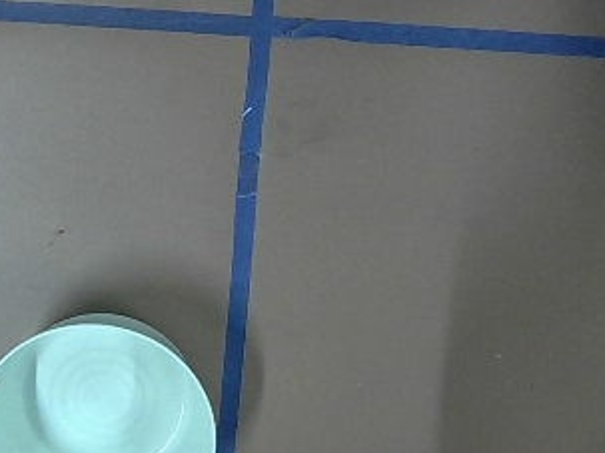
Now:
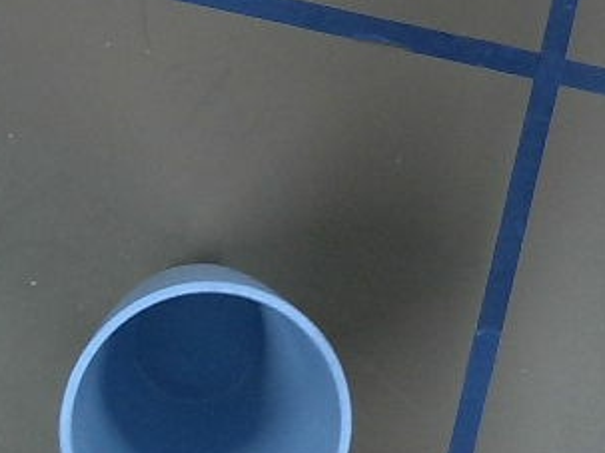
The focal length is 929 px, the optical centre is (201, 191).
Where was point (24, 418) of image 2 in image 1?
out of view
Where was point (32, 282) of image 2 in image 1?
out of view
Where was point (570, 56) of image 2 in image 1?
out of view
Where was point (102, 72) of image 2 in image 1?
out of view
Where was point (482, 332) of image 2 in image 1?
out of view
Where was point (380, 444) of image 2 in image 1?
out of view
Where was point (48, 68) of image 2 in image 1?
out of view
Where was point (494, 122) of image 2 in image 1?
out of view
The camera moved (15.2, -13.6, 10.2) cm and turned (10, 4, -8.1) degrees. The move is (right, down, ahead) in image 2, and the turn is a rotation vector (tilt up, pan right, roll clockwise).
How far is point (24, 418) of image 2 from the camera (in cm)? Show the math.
Match in image 1: out of view, so can't triangulate
Depth ~ 35.4 cm
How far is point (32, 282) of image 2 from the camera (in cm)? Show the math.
Match in image 1: out of view, so can't triangulate
Depth ~ 35.0 cm
